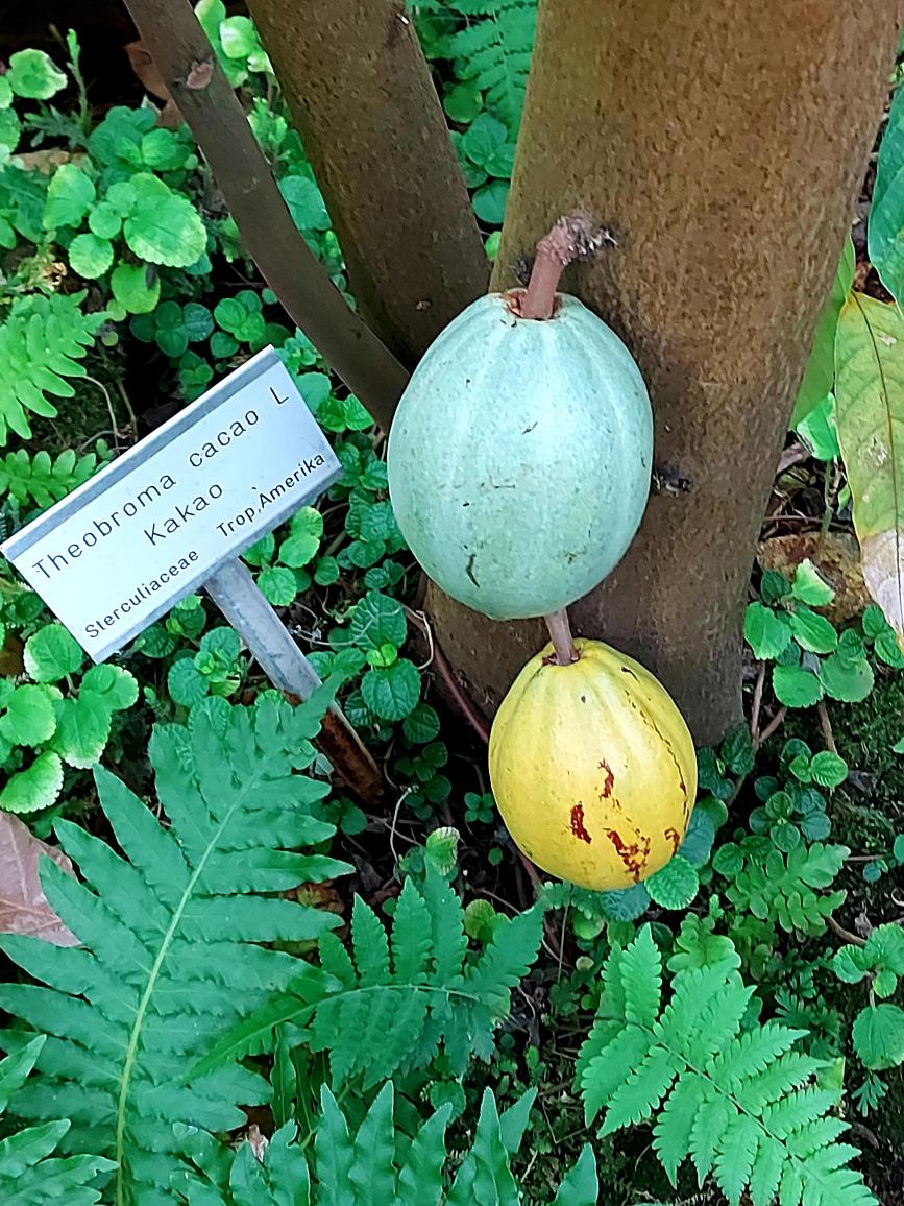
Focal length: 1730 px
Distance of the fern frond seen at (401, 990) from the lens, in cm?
That's 88.2 cm.
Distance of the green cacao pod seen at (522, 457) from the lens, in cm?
That's 68.7 cm.
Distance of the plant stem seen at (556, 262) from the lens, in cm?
That's 67.8 cm.
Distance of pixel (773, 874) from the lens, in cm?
That's 98.4 cm.
